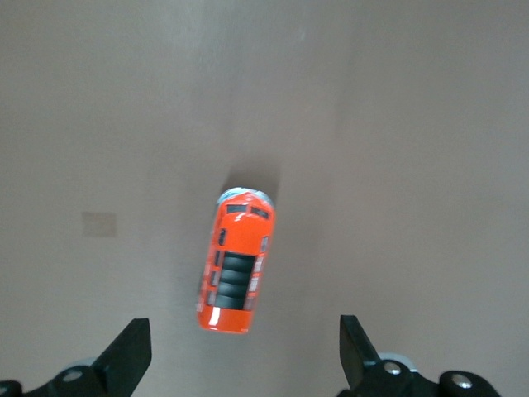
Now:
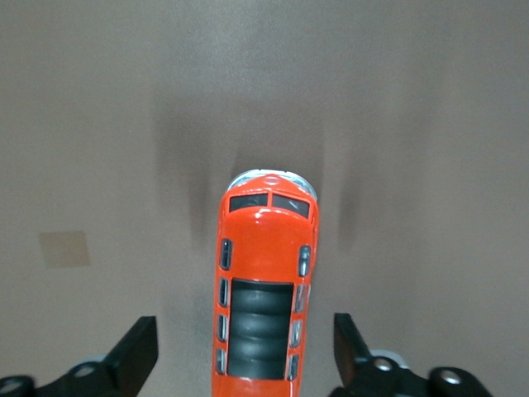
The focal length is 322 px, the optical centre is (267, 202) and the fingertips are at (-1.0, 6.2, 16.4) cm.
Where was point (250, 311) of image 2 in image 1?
[231, 269]
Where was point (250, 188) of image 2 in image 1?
[237, 200]
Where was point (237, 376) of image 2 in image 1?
[219, 307]
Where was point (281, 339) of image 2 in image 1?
[245, 286]
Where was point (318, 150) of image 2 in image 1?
[277, 178]
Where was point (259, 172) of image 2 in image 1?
[242, 190]
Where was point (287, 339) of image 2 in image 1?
[248, 286]
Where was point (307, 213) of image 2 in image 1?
[269, 217]
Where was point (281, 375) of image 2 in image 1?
[242, 307]
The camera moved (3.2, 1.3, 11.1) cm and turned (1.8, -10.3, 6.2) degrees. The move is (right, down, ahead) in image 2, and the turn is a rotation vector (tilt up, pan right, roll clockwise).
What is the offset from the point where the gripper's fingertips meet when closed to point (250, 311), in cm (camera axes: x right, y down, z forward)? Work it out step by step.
Match in image 1: (231, 269)
Lens distortion: small
Without the rotation = (231, 269) rotated by (-1.8, 10.3, -6.2) degrees = (297, 280)
Parallax in x = 297 - 250 = 47 px
Pixels from centre = 297 - 267 = 30 px
Depth = (focal length · move right - pixels from centre · move ahead) / parallax = (322 · 3.2 - 30 · 11.1) / 47 = (1030.4 - 333) / 47 = 697.4 / 47 = 14.8 cm
Right of the camera = (x - centre x) · depth / focal length = (250 - 267) · 14.8 / 322 = -0.8 cm
Down from the camera = (y - centre y) · depth / focal length = (311 - 202) · 14.8 / 322 = 5.0 cm
Offset = (right, down, depth) - fingertips = (-0.8, 5.0, 14.8) - (-1.0, 6.2, 16.4) = (0.2, -1.2, -1.6) cm
Would the fingertips close on that exact spot? maybe
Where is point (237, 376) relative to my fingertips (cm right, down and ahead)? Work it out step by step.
Match in image 1: (219, 307)
Lens distortion: small
Without the rotation = (219, 307) rotated by (-1.8, 10.3, -6.2) degrees = (289, 319)
Parallax in y = 319 - 376 = -57 px
Pixels from centre = 319 - 202 = 117 px
Depth = (focal length · move down - pixels from centre · move ahead) / parallax = (322 · 1.3 - 117 · 11.1) / (-57) = (418.6 - 1298.7) / (-57) = -880.1 / (-57) = 15.4 cm
Right of the camera = (x - centre x) · depth / focal length = (237 - 267) · 15.4 / 322 = -1.4 cm
Down from the camera = (y - centre y) · depth / focal length = (376 - 202) · 15.4 / 322 = 8.3 cm
Offset = (right, down, depth) - fingertips = (-1.4, 8.3, 15.4) - (-1.0, 6.2, 16.4) = (-0.4, 2.1, -1.0) cm
Would the fingertips close on that exact spot? no
